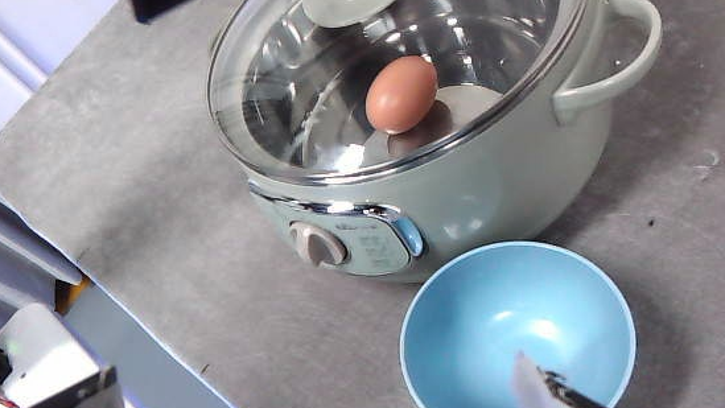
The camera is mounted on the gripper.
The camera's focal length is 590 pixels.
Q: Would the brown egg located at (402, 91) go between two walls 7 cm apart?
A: yes
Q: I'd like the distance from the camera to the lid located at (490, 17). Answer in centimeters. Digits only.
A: 41.5
